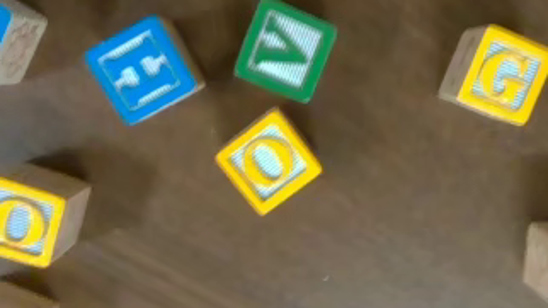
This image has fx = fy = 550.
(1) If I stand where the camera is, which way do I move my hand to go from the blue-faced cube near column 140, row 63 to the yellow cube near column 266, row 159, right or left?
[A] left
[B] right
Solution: B
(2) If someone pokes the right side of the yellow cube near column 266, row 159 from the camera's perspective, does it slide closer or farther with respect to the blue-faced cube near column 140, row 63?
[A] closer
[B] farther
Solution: A
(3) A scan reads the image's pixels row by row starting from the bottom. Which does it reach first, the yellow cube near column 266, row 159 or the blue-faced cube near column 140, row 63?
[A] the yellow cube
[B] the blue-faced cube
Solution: A
